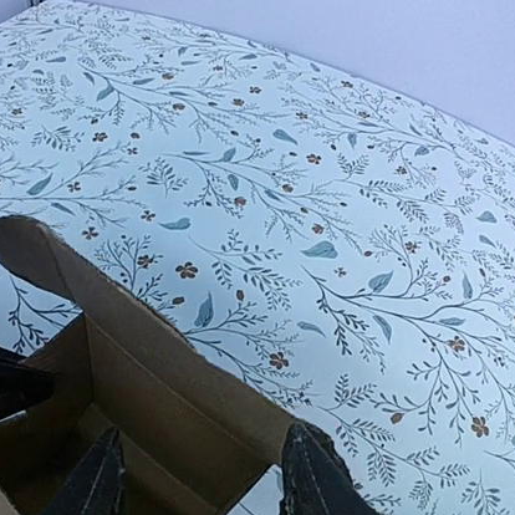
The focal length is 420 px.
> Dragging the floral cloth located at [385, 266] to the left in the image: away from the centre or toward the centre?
toward the centre
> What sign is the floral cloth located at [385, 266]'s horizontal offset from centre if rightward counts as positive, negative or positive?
positive
